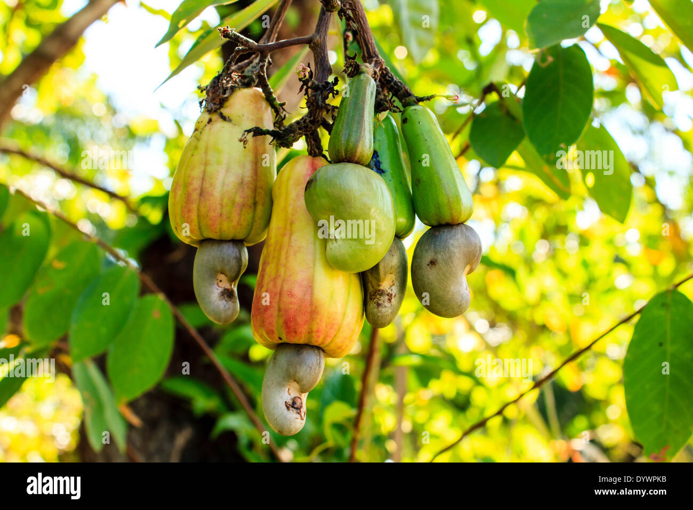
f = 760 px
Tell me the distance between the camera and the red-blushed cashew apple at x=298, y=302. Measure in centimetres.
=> 26.4
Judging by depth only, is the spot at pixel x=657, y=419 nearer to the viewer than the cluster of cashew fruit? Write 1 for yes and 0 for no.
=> 0
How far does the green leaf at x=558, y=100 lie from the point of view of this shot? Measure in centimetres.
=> 34.4
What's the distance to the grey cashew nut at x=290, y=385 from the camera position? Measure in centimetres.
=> 26.8
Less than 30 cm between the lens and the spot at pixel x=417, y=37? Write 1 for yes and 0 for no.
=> 0
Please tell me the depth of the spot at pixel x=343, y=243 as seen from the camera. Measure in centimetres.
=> 26.0
